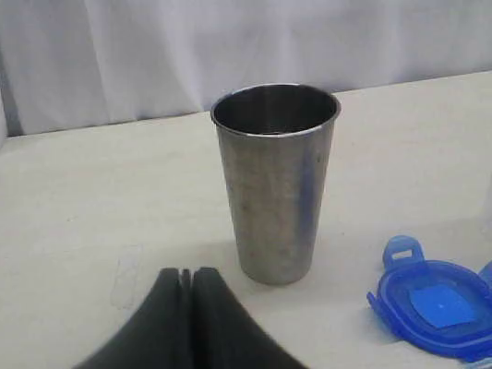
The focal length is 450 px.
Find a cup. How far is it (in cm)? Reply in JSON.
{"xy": [275, 180], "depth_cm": 30.4}
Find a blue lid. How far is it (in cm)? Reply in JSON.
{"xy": [437, 307], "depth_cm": 33.3}
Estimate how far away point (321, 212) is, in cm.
44.7
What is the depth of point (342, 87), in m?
0.695
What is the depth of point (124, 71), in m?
0.656
